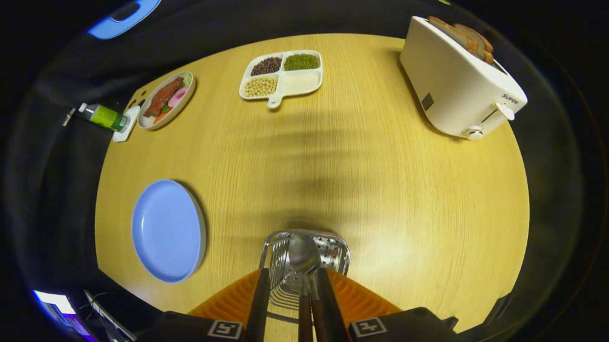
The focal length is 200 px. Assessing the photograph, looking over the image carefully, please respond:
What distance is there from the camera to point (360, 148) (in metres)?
0.27

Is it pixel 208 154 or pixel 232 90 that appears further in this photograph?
pixel 232 90

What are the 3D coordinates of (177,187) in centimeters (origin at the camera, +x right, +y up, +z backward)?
(-21.9, -2.6, -29.2)

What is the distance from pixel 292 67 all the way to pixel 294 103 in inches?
4.17

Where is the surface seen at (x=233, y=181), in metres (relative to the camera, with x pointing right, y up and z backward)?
(-0.110, -0.017, -0.293)

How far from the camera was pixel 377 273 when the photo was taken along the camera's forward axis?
0.20 metres

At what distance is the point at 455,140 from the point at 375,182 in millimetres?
160

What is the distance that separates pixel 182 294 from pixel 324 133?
0.41 m

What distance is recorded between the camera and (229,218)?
0.27 m

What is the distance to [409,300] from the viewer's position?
0.18m

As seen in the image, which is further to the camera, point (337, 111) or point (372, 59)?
point (372, 59)

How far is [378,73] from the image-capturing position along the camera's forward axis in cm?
30.8

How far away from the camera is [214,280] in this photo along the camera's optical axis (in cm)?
24.4

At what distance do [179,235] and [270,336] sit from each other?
0.25m

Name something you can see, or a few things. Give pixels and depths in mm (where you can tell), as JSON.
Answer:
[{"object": "round wooden table", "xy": [386, 182], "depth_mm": 241}, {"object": "wire cutlery holder", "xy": [331, 253]}]

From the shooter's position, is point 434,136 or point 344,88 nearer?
point 434,136

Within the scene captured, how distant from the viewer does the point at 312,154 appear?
0.28 m

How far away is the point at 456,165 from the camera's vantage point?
0.23 meters
